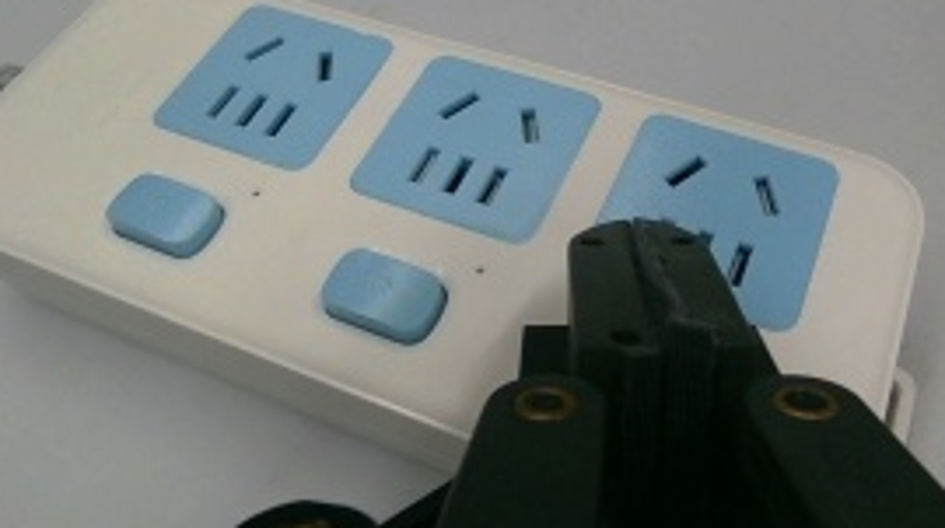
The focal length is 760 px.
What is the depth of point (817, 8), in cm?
18.4
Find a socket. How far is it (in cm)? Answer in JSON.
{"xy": [729, 215], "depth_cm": 12.1}
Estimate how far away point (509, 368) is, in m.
0.111
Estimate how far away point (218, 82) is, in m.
0.142
